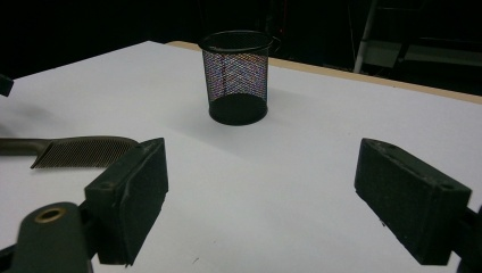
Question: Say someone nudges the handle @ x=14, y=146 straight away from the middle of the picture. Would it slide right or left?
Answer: Left.

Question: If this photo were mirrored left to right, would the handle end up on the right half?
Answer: Yes.

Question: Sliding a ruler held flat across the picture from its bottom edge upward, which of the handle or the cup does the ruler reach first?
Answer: The handle.

